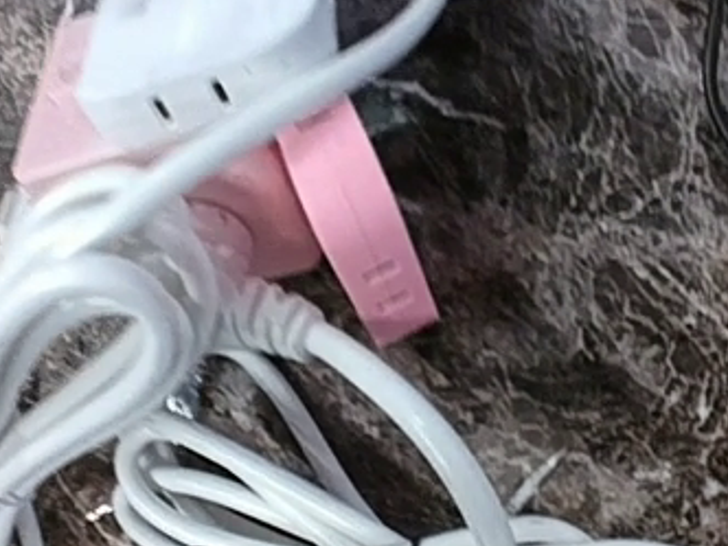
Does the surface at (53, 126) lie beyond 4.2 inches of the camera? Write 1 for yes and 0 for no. 1
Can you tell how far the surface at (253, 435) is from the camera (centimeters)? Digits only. 21.8
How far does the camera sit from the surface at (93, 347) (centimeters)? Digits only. 23.9
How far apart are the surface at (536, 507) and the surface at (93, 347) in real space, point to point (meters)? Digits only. 0.148
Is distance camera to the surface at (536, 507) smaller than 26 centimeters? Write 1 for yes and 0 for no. 1
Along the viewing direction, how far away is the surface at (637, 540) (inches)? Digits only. 7.1
